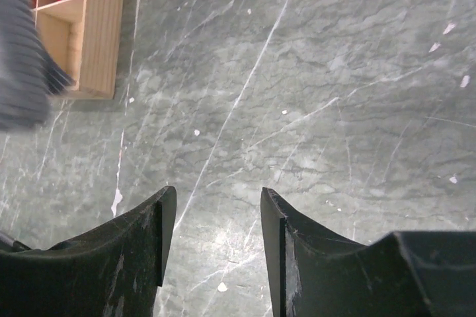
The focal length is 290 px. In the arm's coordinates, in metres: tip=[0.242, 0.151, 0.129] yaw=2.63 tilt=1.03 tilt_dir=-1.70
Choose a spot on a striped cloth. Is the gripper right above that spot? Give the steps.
Striped cloth: pixel (7, 77)
Where the gripper would land: (296, 185)
Offset right in the image ≈ -0.142 m
Offset up in the image ≈ 0.074 m
Image right, in the arm's axes = (cos(yaw), sin(yaw)) = (cos(2.63), sin(2.63)) = (-0.872, 0.490)
Image up, in the arm's axes = (-sin(yaw), cos(yaw)) = (-0.490, -0.872)
Move = offset right × image right + offset up × image up = -0.142 × (-0.872, 0.490) + 0.074 × (-0.490, -0.872) = (0.088, -0.134) m
Goal = tip + move = (0.242, 0.151) + (0.088, -0.134) = (0.330, 0.017) m
Length of the move = √(0.088² + (-0.134)²) = 0.160 m
Lined up (within 0.02 m)? 0.160 ≥ 0.02, so no
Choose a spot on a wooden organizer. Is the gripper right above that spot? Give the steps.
Wooden organizer: pixel (71, 49)
Where the gripper would land: (296, 185)
Offset right in the image ≈ -0.332 m
Offset up in the image ≈ 0.192 m
Image right, in the arm's axes = (cos(yaw), sin(yaw)) = (cos(2.63), sin(2.63)) = (-0.872, 0.490)
Image up, in the arm's axes = (-sin(yaw), cos(yaw)) = (-0.490, -0.872)
Move = offset right × image right + offset up × image up = -0.332 × (-0.872, 0.490) + 0.192 × (-0.490, -0.872) = (0.195, -0.330) m
Goal = tip + move = (0.242, 0.151) + (0.195, -0.330) = (0.437, -0.179) m
Length of the move = √(0.195² + (-0.330)²) = 0.383 m
Lined up (within 0.02 m)? 0.383 ≥ 0.02, so no
